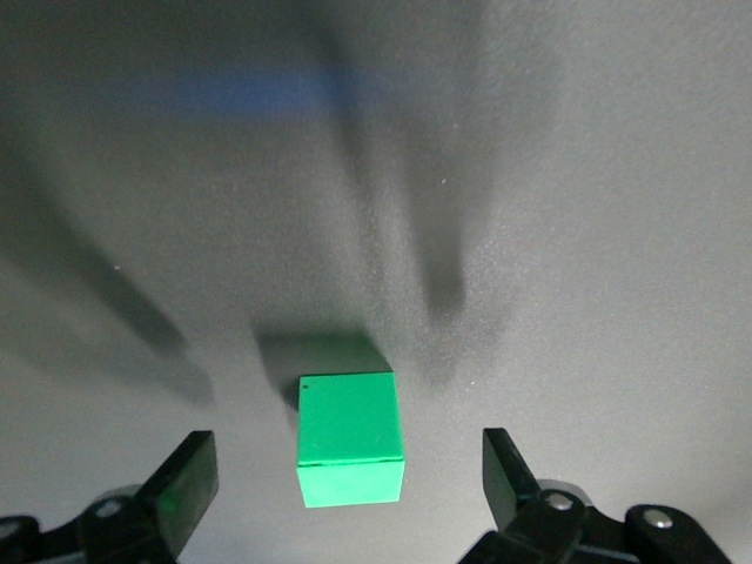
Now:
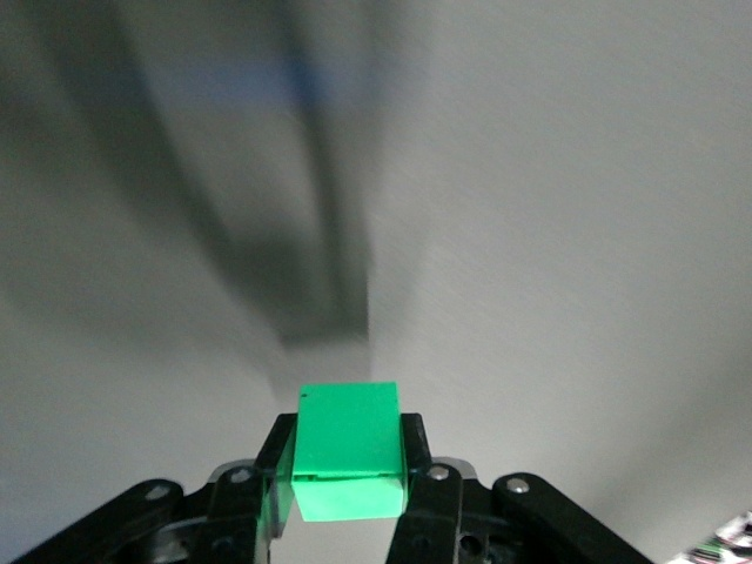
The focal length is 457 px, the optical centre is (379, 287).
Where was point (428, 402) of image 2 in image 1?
[522, 438]
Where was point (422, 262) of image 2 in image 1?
[542, 311]
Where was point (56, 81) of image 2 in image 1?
[198, 156]
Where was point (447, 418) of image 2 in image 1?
[538, 452]
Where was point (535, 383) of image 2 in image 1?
[636, 420]
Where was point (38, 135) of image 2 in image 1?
[172, 207]
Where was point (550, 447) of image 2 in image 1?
[640, 477]
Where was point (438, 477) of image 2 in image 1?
on the gripper
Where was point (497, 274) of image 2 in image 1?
[619, 320]
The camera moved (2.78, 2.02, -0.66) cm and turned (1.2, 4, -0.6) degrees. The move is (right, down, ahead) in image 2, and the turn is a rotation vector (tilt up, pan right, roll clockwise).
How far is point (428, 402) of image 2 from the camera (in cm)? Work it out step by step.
Same point in image 1: (522, 438)
Lens distortion: small
Without the rotation = (522, 438) rotated by (-1.2, -4, 0.6) degrees = (487, 447)
Parallax in x = 487 - 428 = 59 px
Pixels from centre = 487 - 379 = 108 px
Depth = (focal length * move right - pixels from centre * move ahead) / parallax = (457 * 2.78 - 108 * (-0.66)) / 59 = (1270.46 - (-71.28)) / 59 = 1341.74 / 59 = 22.7 cm
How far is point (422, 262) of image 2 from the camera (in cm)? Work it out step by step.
Same point in image 1: (542, 311)
Lens distortion: small
Without the rotation = (542, 311) rotated by (-1.2, -4, 0.6) degrees = (507, 321)
Parallax in x = 507 - 422 = 85 px
Pixels from centre = 507 - 379 = 128 px
Depth = (focal length * move right - pixels from centre * move ahead) / parallax = (457 * 2.78 - 128 * (-0.66)) / 85 = (1270.46 - (-84.48)) / 85 = 1354.94 / 85 = 15.9 cm
